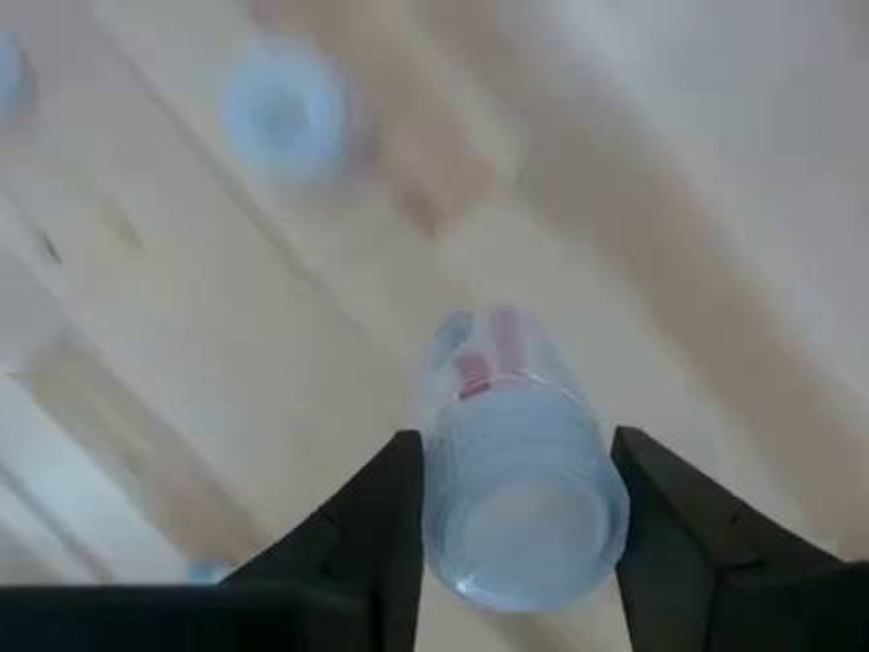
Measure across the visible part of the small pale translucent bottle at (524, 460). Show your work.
Physical size ≈ 2.6 cm
Edges: (425, 460), (611, 460)
Size in pixels = 611 − 425 = 186 px
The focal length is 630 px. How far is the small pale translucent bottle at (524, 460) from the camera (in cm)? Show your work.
Distance = focal length × physical size / size in pixels = 630 × 2.6 / 186 = 8.8 cm
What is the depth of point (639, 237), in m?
0.226
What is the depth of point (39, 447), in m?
0.274
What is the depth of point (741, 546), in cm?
6.5
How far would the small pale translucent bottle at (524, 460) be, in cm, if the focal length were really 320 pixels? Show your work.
Distance = focal length × physical size / size in pixels = 320 × 2.6 / 186 = 4.5 cm
